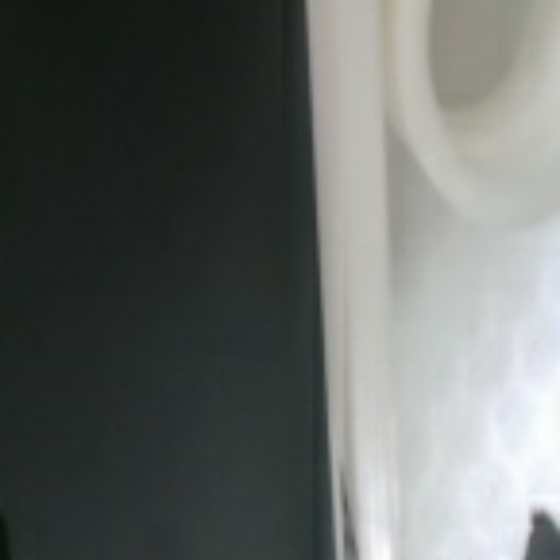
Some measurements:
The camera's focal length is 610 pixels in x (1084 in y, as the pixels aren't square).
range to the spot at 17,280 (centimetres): 12
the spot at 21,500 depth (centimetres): 13
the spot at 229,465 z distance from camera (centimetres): 13
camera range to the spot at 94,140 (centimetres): 12
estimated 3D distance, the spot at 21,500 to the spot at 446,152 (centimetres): 10
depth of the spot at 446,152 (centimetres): 12
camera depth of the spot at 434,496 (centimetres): 14
